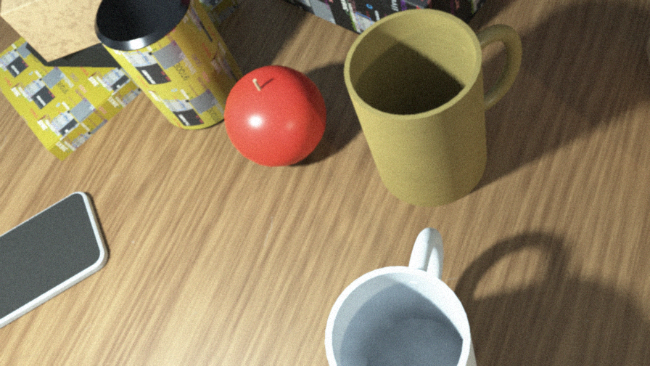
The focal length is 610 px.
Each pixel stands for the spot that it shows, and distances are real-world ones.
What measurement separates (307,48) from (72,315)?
0.916 ft

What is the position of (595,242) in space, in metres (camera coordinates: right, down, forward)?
(0.168, 0.037, 0.380)

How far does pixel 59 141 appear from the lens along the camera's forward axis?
0.512 meters

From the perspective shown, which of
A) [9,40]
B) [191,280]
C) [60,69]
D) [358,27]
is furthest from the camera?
[9,40]

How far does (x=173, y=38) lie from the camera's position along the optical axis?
415 mm

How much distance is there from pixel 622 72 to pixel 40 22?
0.437 meters

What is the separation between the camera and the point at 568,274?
376 mm

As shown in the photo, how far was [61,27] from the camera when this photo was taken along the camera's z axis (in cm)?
48.8

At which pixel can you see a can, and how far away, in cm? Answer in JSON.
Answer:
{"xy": [171, 57], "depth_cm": 42.5}

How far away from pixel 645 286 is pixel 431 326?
5.03 inches

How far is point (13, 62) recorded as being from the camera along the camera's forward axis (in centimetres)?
57.2

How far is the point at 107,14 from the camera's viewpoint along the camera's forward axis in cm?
42.8

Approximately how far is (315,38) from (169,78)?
0.137m

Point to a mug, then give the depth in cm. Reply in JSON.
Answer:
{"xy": [421, 80], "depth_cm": 41.5}

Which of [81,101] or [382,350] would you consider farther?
[81,101]

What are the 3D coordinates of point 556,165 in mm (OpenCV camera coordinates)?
(155, -12, 410)

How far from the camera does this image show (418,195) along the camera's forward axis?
407 mm

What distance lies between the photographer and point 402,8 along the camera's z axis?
432mm

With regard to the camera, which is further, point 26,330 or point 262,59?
point 262,59
